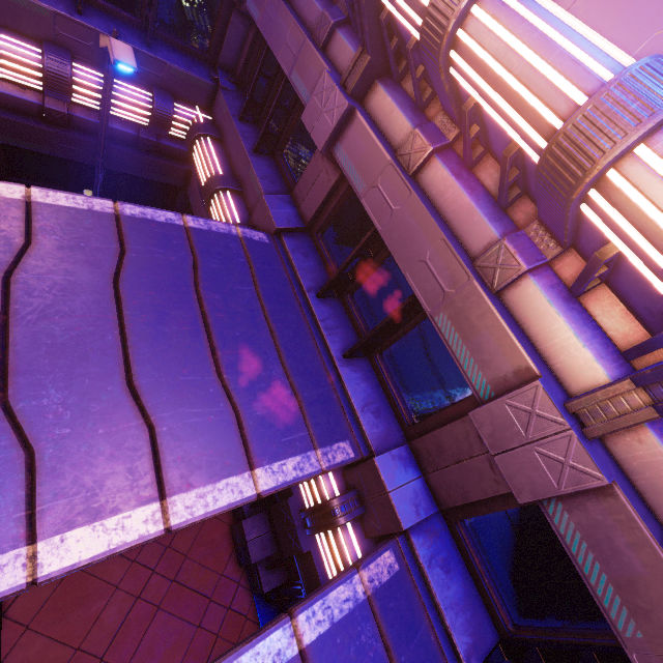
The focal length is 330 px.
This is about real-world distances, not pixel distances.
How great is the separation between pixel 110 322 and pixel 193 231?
6.45 ft

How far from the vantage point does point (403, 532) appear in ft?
13.5

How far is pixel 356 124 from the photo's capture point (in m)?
4.53

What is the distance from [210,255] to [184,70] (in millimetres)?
5739

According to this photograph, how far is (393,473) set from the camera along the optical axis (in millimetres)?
4238

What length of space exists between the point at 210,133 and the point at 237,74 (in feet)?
5.89

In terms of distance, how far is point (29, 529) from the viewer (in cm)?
240

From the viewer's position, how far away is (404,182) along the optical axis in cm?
396

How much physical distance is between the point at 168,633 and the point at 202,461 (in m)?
5.71

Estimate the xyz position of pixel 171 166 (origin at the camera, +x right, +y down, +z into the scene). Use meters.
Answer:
(-4.45, -4.60, 9.23)

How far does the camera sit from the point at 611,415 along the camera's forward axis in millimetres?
2588

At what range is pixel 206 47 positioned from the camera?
7.87m

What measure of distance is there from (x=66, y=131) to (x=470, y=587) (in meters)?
11.6

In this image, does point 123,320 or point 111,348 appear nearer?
point 111,348

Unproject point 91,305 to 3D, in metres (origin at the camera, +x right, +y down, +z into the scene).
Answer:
(-2.53, -0.28, 3.49)

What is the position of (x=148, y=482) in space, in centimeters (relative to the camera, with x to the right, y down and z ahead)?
(-160, 132, 291)

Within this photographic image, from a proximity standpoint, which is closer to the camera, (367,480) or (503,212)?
(503,212)

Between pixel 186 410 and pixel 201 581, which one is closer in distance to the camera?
pixel 186 410

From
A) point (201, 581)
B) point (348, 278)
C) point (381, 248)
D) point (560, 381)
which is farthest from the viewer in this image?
point (201, 581)

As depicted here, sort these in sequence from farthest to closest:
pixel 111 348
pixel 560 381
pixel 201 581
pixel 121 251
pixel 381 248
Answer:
pixel 201 581
pixel 381 248
pixel 121 251
pixel 111 348
pixel 560 381

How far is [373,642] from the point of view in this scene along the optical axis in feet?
10.5

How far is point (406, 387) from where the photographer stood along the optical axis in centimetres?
488

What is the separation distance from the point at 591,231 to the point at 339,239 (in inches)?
155
